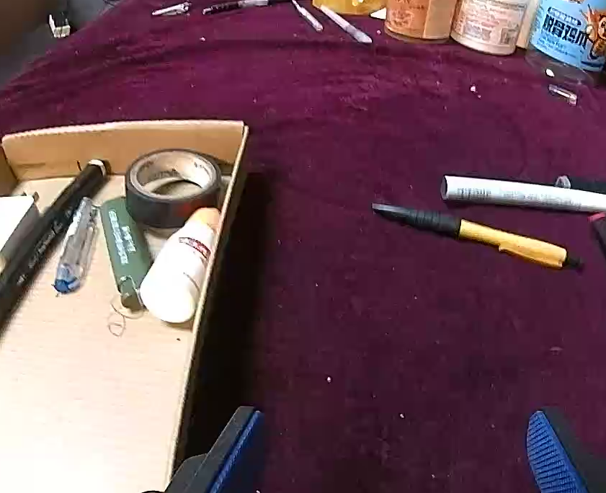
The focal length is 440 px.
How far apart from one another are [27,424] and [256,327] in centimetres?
12.3

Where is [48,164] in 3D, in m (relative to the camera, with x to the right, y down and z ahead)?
(-0.187, -0.063, 0.279)

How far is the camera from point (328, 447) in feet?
0.533

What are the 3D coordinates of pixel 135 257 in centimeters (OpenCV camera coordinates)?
(-8.6, 0.4, 21.5)

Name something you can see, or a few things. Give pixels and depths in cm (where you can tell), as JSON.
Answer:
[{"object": "cardboard tray", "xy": [19, 426]}, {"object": "white tube", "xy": [532, 194], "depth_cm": 25.8}, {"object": "yellow-black pen", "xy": [486, 233], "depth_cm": 23.8}, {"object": "white bottle", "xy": [181, 268], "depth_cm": 19.2}, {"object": "black marker", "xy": [39, 254], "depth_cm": 22.6}]

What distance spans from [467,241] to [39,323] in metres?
0.242

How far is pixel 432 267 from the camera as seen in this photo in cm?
22.9

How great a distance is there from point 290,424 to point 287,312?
0.056 m

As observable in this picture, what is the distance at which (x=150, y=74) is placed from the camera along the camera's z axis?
396 millimetres

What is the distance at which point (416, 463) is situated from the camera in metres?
0.157

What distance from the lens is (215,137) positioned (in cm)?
25.9

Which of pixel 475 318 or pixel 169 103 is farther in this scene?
pixel 169 103

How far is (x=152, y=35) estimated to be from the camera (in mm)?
478

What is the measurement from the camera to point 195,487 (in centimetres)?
7.8

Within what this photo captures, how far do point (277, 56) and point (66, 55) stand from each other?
0.280m

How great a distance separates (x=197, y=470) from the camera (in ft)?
0.278

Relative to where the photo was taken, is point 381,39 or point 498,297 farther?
point 381,39

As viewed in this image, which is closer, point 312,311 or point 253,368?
point 253,368
